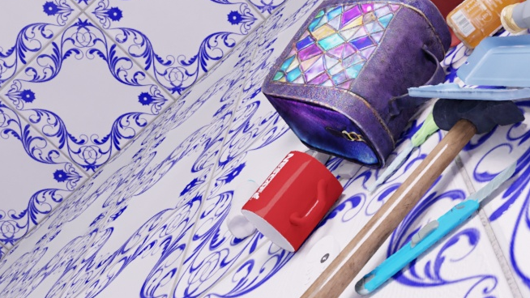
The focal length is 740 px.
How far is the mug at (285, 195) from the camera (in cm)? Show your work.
Edges: (322, 163), (263, 235)
Actual size across the view ~ 11.3 cm
Size in the image = sqrt((322 - 263)**2 + (235 - 163)**2) = 93 px
Distance from the camera = focal length * actual size / size in the image = 740 * 11.3 / 93 = 89.9 cm
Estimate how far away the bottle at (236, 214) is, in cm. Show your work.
Edges: (242, 181), (240, 239)
Actual size across the view ~ 8.7 cm
Size in the image = sqrt((242 - 240)**2 + (239 - 181)**2) = 58 px
Distance from the camera = focal length * actual size / size in the image = 740 * 8.7 / 58 = 111.0 cm
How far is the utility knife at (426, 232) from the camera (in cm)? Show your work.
Edges: (356, 292), (515, 169)
Actual size across the view ~ 18.5 cm
Size in the image = sqrt((515 - 356)**2 + (292 - 169)**2) = 201 px
Distance from the camera = focal length * actual size / size in the image = 740 * 18.5 / 201 = 68.1 cm
